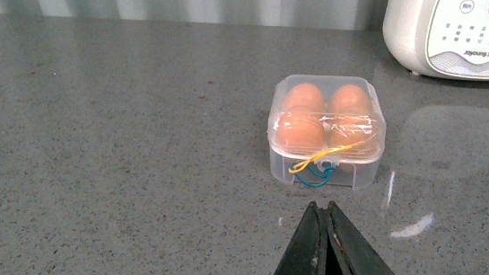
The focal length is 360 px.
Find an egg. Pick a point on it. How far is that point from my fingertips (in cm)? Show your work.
Where the fingertips would meet: pixel (316, 214), depth ≈ 10.2 cm
Egg: pixel (306, 93), depth ≈ 32.9 cm
Forward = object depth - fingertip depth = 32.9 - 10.2 = 22.7 cm
Right of the fingertips ≈ 1.1 cm
Down from the fingertips ≈ -6.3 cm
Total distance = √(forward² + right² + down²) = √(22.7² + 1.1² + (-6.3)²) = 23.6 cm
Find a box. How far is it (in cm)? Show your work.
Location: (326, 116)
Edges: (267, 126), (384, 135)
Size in pixels = √((384 - 267)² + (135 - 126)²) = 117 px
True size ≈ 9.7 cm
Distance = focal length × true size / size in pixels = 360 × 9.7 / 117 = 29.8 cm
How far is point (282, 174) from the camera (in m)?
0.308
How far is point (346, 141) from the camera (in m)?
0.287
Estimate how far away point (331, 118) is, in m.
0.295
